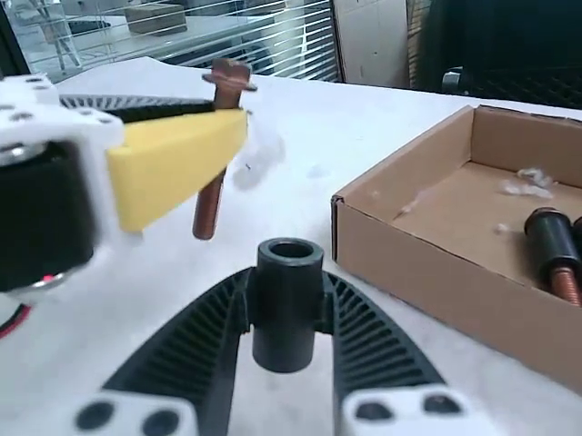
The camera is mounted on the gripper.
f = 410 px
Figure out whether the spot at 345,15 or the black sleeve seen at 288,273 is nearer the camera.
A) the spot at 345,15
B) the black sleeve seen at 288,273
B

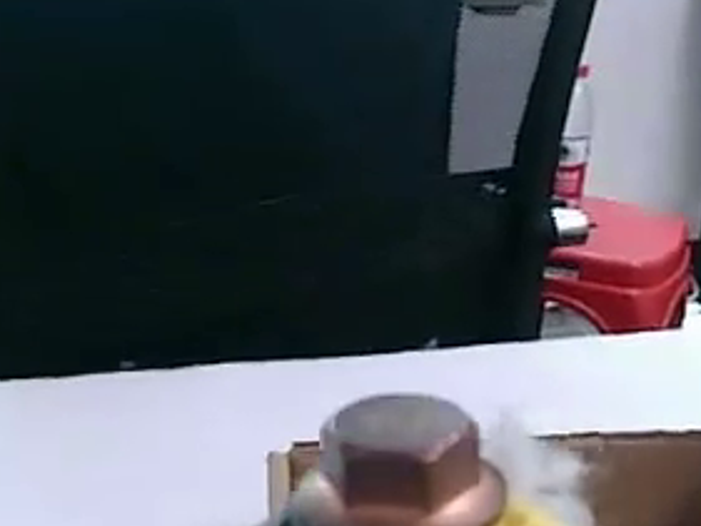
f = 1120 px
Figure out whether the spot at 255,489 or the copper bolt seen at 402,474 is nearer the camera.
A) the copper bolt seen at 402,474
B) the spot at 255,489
A

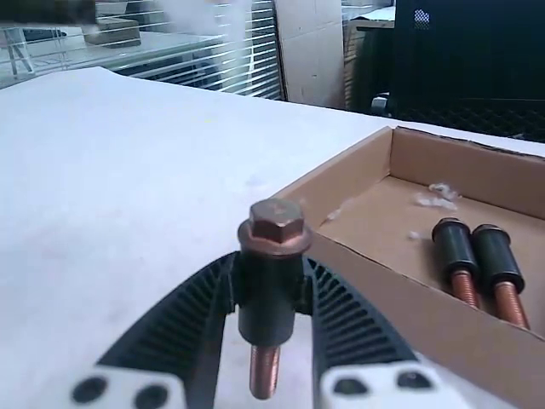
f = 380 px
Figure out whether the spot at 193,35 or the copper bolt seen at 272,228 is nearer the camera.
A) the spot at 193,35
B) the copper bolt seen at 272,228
B

